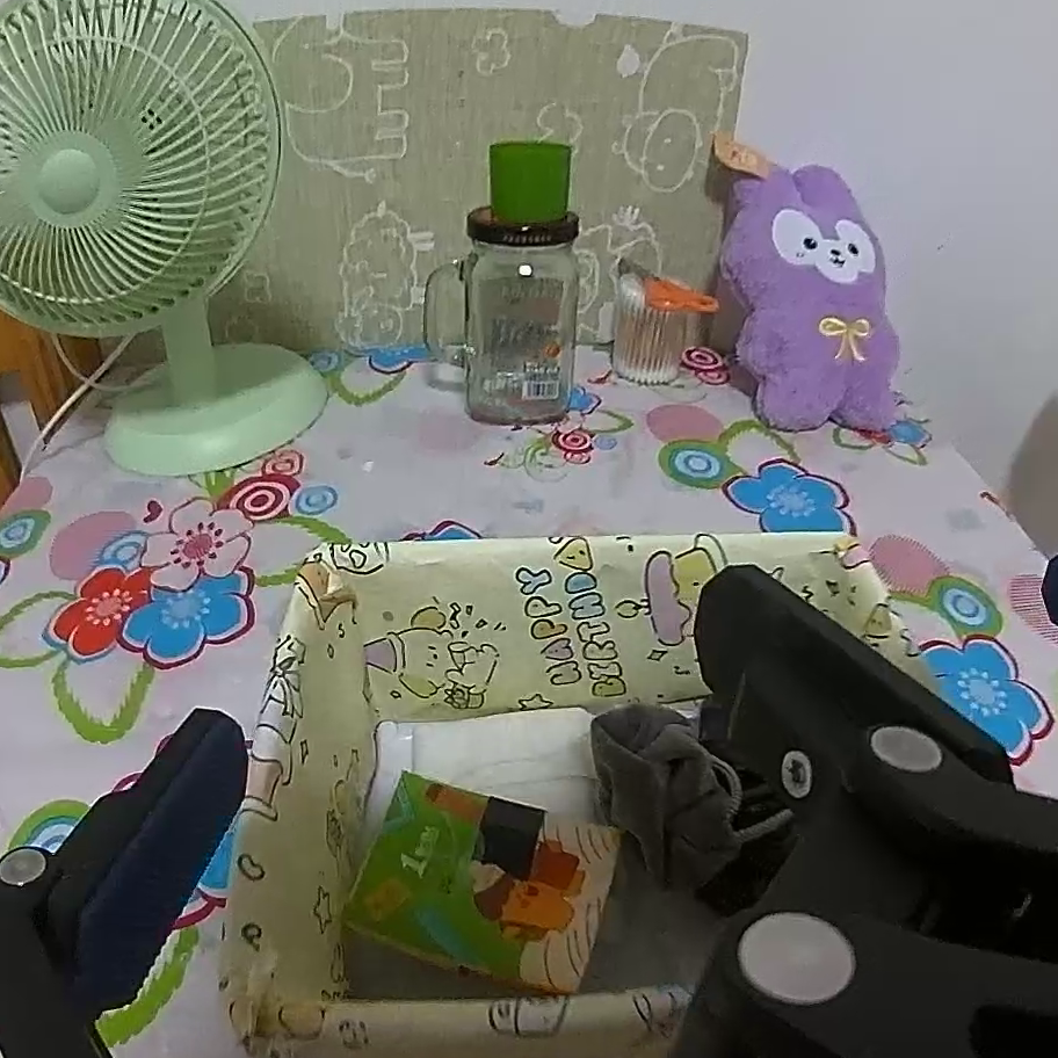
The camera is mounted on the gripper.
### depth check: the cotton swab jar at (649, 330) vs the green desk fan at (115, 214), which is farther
cotton swab jar

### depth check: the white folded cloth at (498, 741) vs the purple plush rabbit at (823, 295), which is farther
purple plush rabbit

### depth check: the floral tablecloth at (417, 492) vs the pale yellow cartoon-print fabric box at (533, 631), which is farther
floral tablecloth

